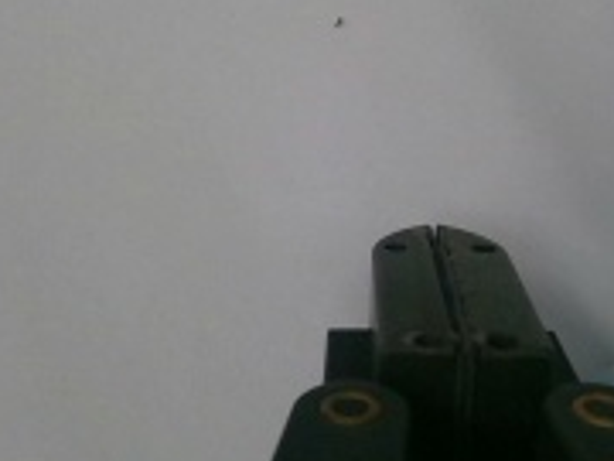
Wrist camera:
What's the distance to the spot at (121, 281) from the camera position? approximately 129 mm
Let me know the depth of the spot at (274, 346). approximately 120 mm
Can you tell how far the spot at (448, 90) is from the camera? approximately 124 mm
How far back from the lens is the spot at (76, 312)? approximately 129 mm
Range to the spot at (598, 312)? approximately 110 mm
